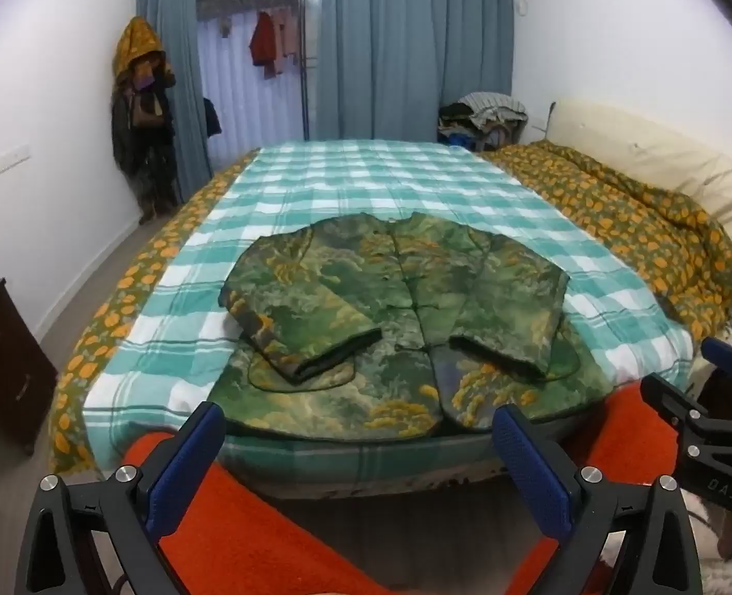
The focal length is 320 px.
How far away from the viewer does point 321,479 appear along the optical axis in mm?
334

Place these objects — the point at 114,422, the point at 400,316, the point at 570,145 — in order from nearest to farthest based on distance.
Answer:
1. the point at 114,422
2. the point at 400,316
3. the point at 570,145

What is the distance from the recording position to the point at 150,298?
0.55 m

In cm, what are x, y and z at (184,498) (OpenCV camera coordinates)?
(-5.4, 5.9, 7.0)

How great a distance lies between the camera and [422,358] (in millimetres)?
390

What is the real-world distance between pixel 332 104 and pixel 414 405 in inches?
103.79

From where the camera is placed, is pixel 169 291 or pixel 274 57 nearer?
pixel 169 291

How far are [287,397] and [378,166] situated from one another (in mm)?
1198

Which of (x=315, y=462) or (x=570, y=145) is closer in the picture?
(x=315, y=462)

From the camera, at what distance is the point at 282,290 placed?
480mm

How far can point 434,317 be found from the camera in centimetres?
45.6

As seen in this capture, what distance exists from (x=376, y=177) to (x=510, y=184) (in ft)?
1.95

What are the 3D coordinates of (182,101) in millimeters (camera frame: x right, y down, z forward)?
(-1516, -1674, 1981)

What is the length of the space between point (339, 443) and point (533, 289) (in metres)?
0.38

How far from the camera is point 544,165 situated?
53.10 inches

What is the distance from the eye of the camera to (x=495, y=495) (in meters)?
0.67

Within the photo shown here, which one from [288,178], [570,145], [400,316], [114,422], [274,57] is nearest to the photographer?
[114,422]

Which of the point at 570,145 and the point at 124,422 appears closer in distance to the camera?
the point at 124,422

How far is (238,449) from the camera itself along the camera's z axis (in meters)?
0.31

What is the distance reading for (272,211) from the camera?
879 mm

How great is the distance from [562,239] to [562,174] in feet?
1.85

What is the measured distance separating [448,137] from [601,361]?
8.193 feet

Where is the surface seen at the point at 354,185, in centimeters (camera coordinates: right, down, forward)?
(-4.0, -39.5, 108.0)
